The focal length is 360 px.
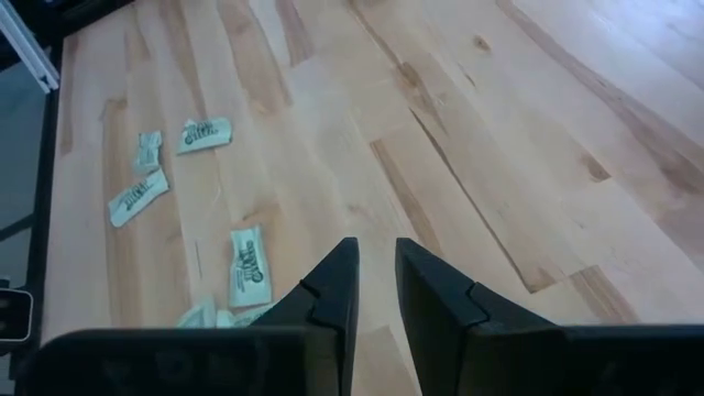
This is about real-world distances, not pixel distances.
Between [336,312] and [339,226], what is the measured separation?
20.7 centimetres

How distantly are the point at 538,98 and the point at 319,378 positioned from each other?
29.3cm

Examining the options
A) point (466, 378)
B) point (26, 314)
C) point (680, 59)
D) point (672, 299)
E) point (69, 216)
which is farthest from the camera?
point (69, 216)

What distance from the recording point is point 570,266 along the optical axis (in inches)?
8.57

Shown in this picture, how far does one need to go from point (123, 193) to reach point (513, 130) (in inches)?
13.80

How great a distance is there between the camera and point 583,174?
24.0 centimetres

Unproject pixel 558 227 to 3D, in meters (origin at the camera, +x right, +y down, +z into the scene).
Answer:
(0.135, 0.020, 0.229)

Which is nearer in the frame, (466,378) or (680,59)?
(466,378)

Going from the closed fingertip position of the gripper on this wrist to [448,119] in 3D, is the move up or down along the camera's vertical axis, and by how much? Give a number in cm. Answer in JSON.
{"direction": "up", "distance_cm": 8.0}

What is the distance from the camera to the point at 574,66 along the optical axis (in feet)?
0.909

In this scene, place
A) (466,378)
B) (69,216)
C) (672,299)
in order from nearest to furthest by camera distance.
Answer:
(466,378), (672,299), (69,216)

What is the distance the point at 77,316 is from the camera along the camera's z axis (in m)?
0.295

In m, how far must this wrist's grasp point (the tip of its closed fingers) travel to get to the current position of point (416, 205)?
0.158

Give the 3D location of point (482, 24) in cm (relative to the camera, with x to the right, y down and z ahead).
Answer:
(11.9, -15.4, 32.0)

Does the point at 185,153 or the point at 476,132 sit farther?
the point at 185,153

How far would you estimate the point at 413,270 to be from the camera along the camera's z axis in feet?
0.287

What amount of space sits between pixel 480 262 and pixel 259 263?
0.522 feet

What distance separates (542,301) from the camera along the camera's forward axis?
0.700 ft

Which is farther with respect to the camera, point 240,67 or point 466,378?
point 240,67

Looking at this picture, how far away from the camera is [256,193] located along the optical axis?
0.994ft

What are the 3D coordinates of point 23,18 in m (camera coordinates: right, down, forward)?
(-0.436, -0.239, 0.476)

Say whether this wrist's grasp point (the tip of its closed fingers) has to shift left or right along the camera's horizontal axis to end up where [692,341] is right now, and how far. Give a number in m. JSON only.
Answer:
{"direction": "right", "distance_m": 0.023}

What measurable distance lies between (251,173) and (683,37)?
352mm

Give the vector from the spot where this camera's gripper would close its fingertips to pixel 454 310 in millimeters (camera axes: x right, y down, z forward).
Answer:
(9, 2, -44)

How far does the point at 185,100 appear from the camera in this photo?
381 millimetres

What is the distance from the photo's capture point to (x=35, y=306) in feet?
0.989

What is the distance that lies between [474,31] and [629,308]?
0.811 feet
